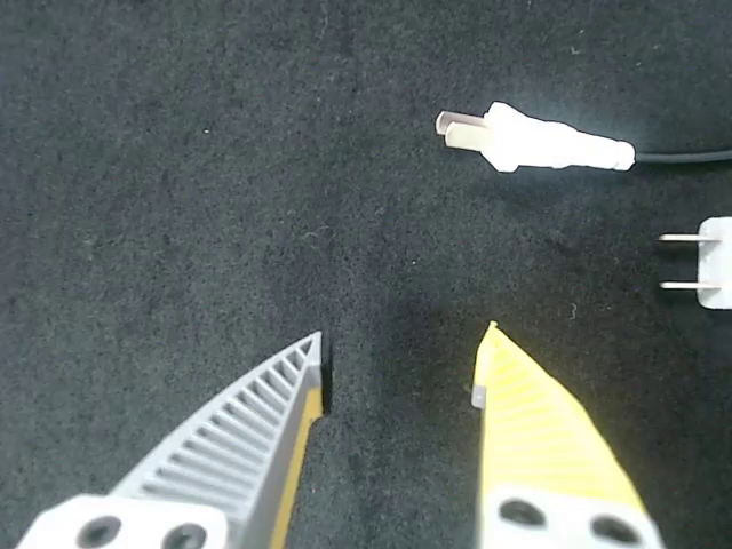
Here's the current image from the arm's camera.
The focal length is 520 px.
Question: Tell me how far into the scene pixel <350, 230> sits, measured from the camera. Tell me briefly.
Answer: The depth is 154 millimetres.

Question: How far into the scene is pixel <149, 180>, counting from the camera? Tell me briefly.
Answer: Roughly 160 millimetres.

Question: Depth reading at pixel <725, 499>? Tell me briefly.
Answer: Pixel <725, 499> sits about 144 millimetres away.

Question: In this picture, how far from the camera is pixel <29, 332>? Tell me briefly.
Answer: It's about 161 millimetres away.

